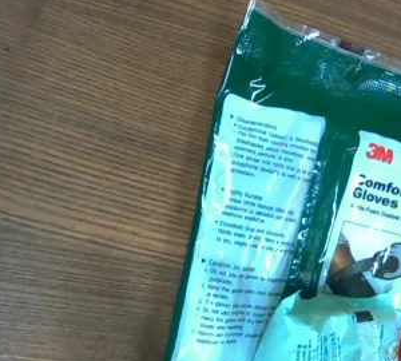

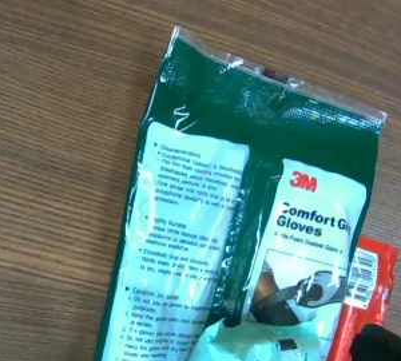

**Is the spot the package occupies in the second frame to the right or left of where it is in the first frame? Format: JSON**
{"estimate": "left"}

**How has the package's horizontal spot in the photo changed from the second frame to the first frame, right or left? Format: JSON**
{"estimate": "right"}

